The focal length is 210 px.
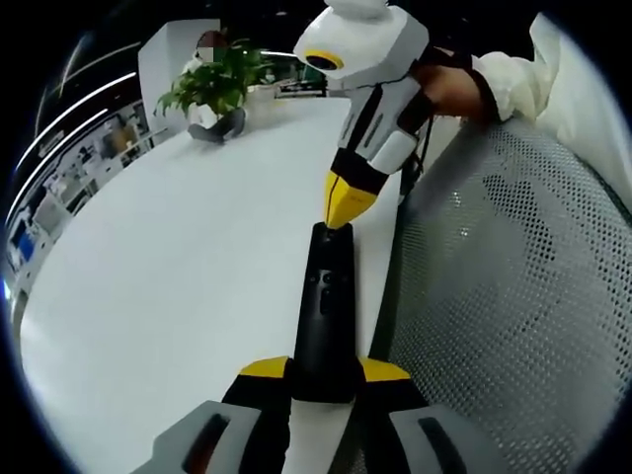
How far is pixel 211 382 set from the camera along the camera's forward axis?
0.110 metres

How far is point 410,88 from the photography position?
0.087m

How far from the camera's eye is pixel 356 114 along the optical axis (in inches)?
5.29

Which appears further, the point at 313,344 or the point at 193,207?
the point at 193,207

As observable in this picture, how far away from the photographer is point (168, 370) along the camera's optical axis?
0.359 feet

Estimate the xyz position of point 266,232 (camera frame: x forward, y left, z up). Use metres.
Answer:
(0.210, 0.063, 0.021)

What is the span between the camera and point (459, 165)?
149 millimetres

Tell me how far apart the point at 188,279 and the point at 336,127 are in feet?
1.667

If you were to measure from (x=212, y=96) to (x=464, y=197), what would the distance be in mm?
653

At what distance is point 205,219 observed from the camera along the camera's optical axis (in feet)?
0.755

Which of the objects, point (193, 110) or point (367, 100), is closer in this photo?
point (367, 100)

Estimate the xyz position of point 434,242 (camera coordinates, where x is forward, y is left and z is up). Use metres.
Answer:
(0.158, -0.089, 0.009)

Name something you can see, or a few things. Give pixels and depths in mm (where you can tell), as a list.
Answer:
- potted plant [212,84]
- black remote control [327,306]: 124 mm

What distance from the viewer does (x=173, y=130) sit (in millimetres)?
1733

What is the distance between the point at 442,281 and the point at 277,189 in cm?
22.8

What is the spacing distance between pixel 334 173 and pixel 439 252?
0.106 meters

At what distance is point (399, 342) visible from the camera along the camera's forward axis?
13.2cm

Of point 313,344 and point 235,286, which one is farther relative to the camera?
point 235,286
